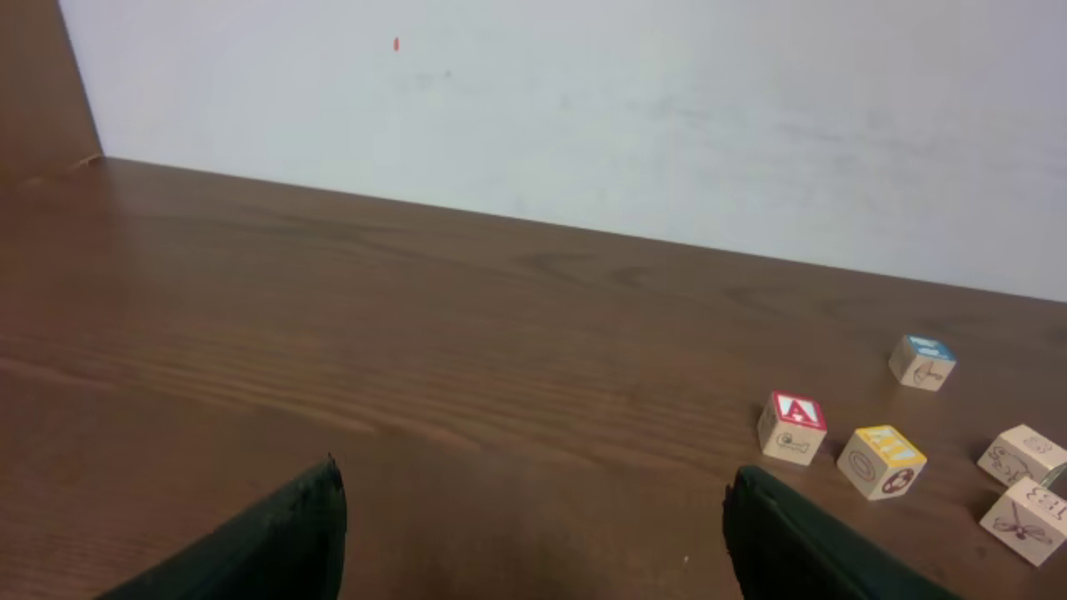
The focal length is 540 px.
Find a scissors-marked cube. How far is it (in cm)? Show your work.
Location: (879, 460)
Edge pixels: (853, 435), (907, 489)
Size in the image = sqrt((907 - 853)^2 + (489 - 435)^2) = 76 px
True size ≈ 4.4 cm
Depth = focal length * true size / size in the image = 540 * 4.4 / 76 = 31.3 cm
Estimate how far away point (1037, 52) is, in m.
0.484
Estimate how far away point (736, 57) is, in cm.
50.8
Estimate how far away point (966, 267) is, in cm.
59.1
